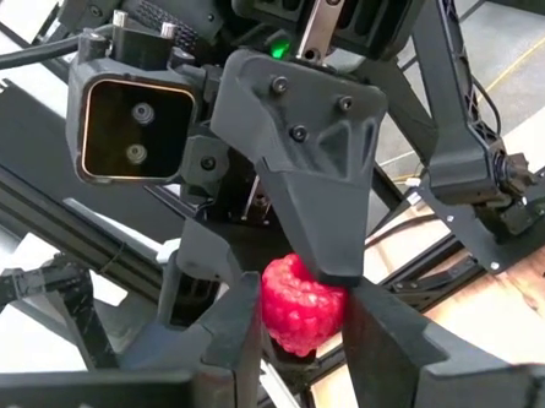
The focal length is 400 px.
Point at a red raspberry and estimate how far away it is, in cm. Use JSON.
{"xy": [304, 304], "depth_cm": 9.7}
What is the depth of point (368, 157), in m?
0.12
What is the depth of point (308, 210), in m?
0.11
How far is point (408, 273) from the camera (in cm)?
56.2
